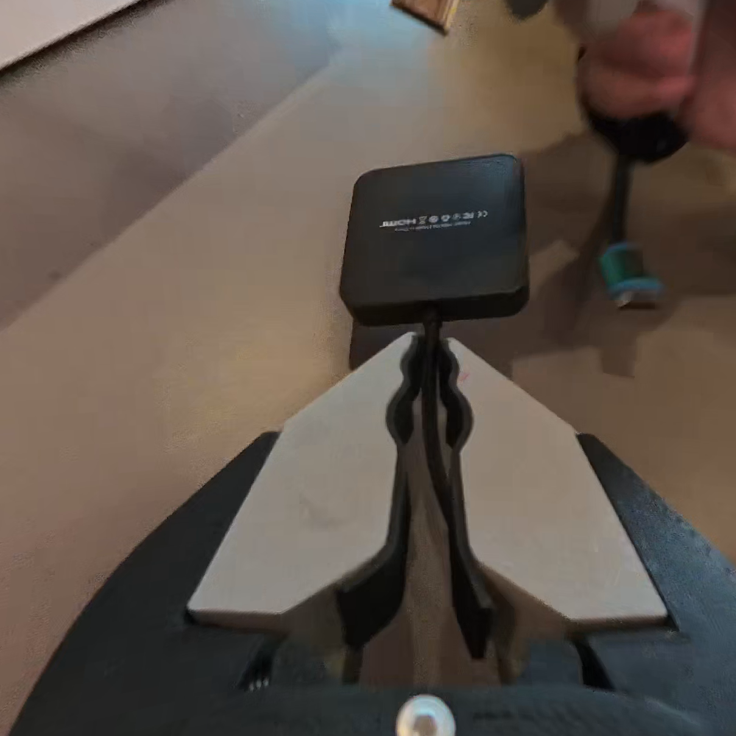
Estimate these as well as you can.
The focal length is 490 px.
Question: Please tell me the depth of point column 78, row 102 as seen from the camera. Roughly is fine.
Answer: Somewhere near 0.22 m.

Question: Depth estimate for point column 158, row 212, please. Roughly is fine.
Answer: Roughly 0.20 m.

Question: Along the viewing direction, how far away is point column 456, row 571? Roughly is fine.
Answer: 0.15 m or so.

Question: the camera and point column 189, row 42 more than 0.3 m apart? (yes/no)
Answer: No

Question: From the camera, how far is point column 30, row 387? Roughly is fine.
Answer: Its depth is about 0.17 m.

